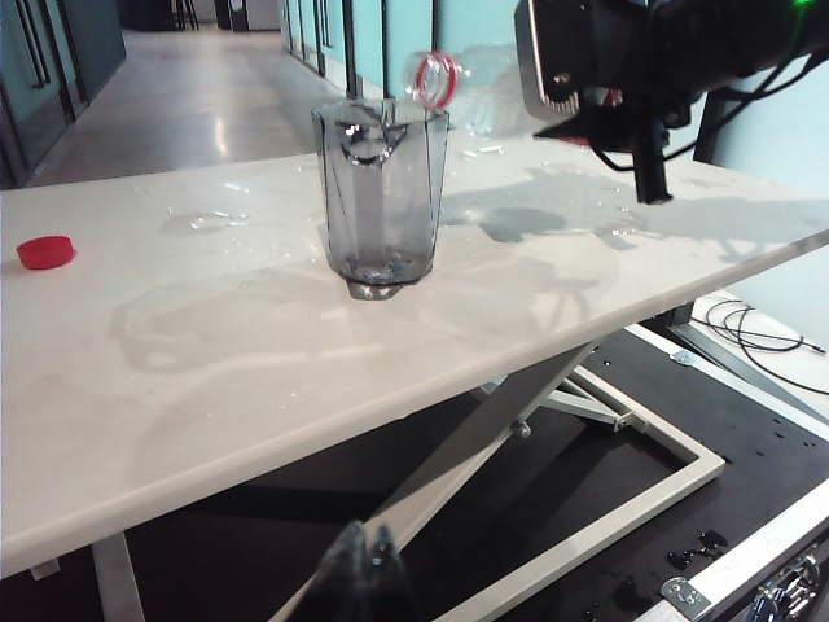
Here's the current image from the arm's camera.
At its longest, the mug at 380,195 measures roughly 5 in.
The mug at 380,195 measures 3 in across.
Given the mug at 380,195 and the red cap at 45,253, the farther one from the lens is the red cap.
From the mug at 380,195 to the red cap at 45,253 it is 9 in.
